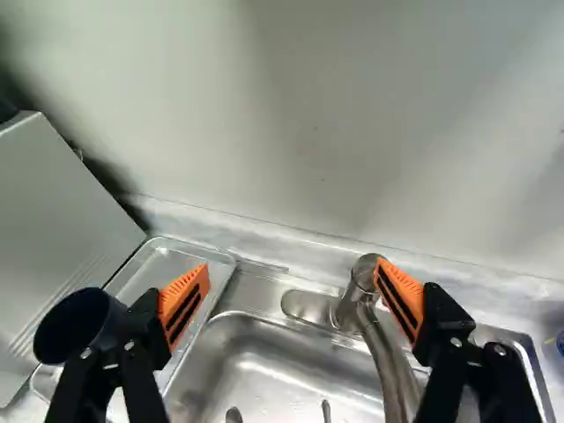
farther object (the spot at pixel (223, 211) | the wall near (352, 114)) ... The spot at pixel (223, 211).
straight-line distance the wall near (352, 114) to the spot at pixel (64, 165) ... 43.1 cm.
the spot at pixel (194, 20) depth value ... 21.3 cm.
depth of the spot at pixel (475, 11) ... 15.4 cm.
lens-to-spot at pixel (61, 39) distance ... 26.6 cm.
sensor-to-spot at pixel (398, 37) distance ... 18.0 cm.
viewer distance to the spot at pixel (146, 185) ... 46.5 cm.
